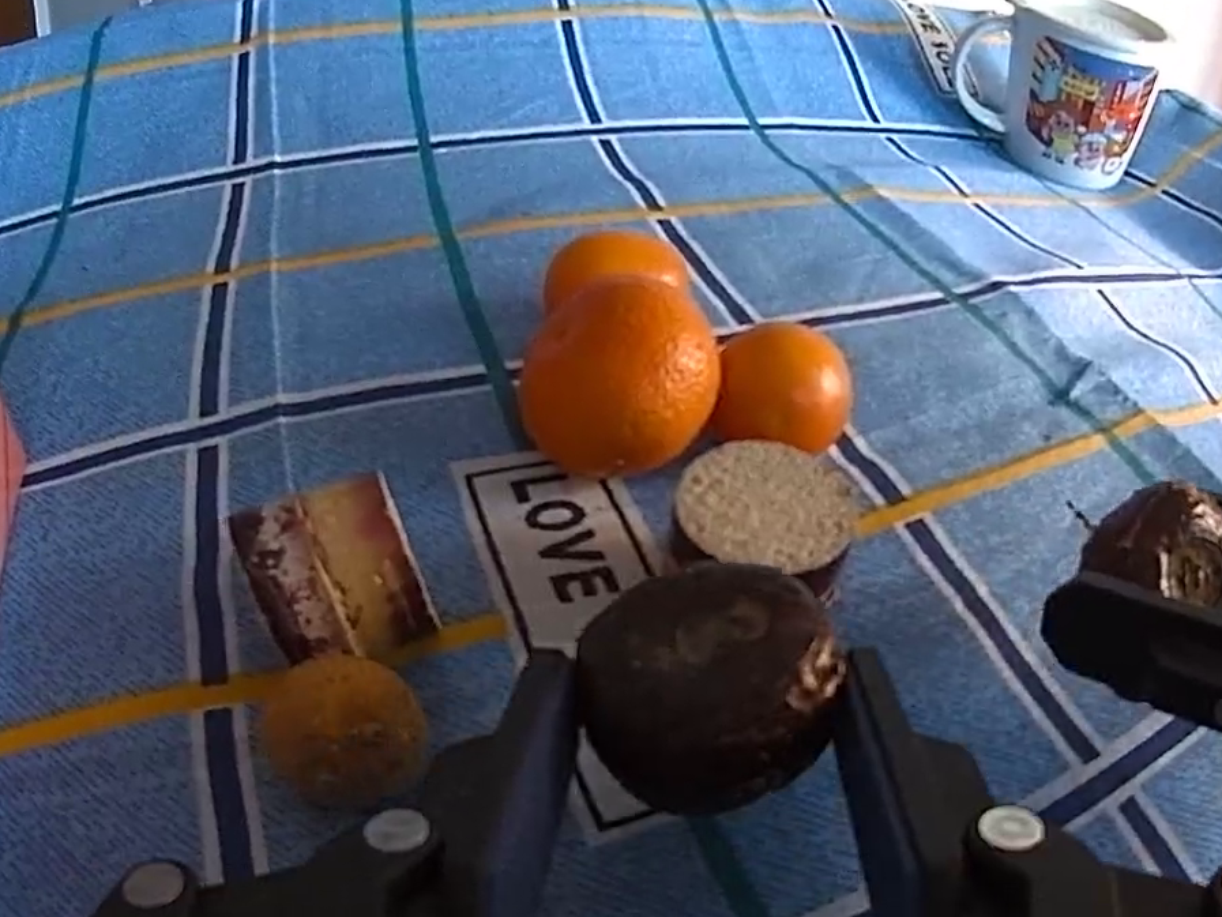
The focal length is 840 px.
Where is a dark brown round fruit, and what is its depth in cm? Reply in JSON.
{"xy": [709, 676], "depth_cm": 10.6}
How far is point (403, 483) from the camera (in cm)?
17.9
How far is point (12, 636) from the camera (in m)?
0.129
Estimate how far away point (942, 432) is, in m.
0.220
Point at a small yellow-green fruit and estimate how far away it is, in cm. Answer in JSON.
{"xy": [345, 732], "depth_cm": 11.3}
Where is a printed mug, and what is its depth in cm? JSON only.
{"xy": [1071, 117], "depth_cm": 38.4}
